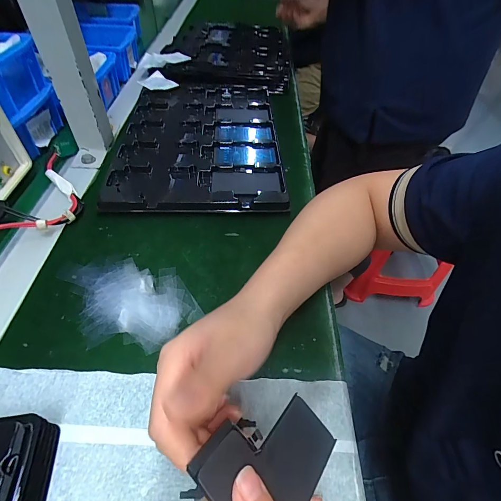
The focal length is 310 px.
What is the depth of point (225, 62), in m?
0.61
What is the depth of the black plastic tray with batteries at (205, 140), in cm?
46.7
